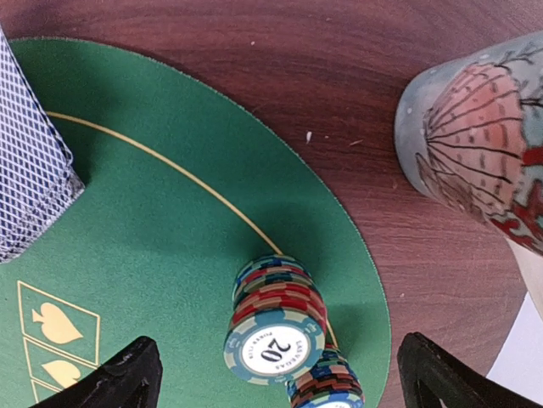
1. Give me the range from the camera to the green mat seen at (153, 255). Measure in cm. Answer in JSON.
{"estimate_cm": 12.5}
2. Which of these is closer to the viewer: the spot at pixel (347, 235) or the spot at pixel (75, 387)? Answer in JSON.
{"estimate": "spot at pixel (75, 387)"}
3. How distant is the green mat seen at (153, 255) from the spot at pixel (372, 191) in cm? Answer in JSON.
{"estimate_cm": 11.1}
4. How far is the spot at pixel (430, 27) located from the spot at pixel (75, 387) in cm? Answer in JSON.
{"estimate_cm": 21.7}
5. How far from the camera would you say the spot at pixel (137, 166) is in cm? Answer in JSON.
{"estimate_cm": 11.4}
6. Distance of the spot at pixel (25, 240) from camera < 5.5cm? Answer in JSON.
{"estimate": false}
